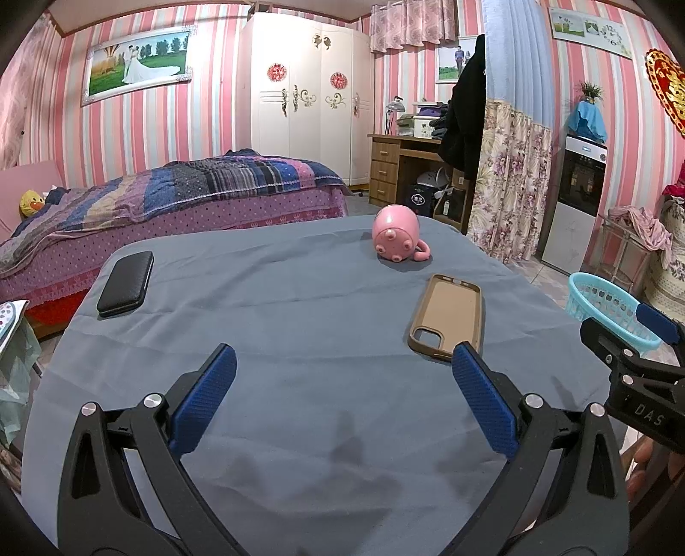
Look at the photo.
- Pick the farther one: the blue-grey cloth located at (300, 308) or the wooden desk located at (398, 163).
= wooden desk
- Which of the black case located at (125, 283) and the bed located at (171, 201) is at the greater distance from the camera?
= bed
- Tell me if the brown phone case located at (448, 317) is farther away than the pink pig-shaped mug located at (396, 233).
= Nope
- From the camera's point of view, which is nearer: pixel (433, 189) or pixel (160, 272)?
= pixel (160, 272)
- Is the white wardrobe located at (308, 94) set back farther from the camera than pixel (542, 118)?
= Yep
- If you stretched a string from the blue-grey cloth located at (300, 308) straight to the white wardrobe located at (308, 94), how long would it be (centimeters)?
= 284.4
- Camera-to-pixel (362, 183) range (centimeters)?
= 325.1
